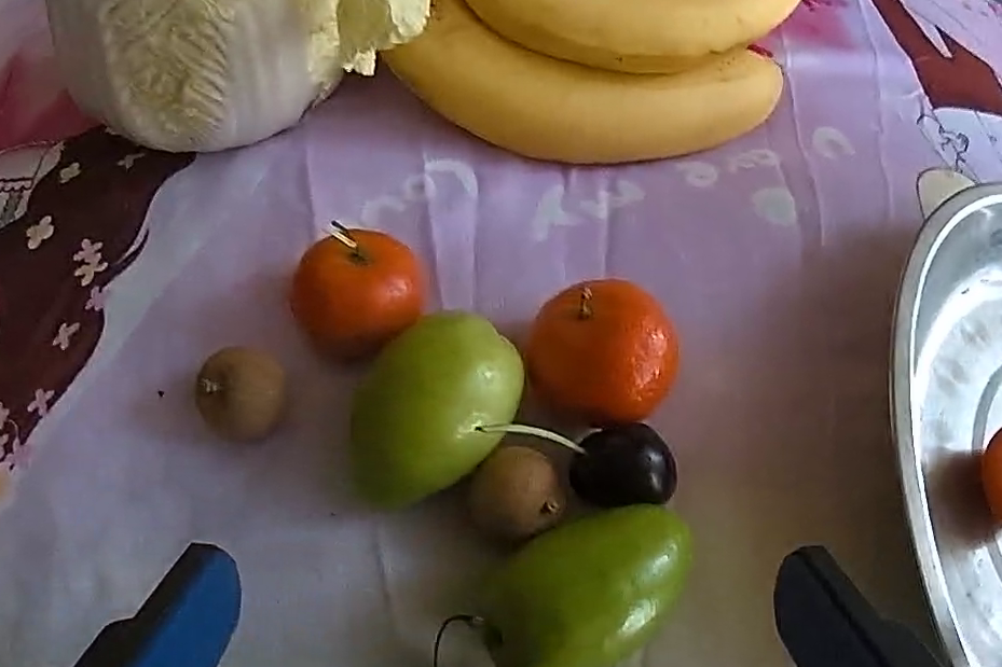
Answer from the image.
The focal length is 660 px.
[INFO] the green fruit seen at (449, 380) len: 0.052 m
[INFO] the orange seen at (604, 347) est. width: 0.040 m
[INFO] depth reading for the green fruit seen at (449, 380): 0.156 m
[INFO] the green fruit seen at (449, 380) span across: 0.035 m
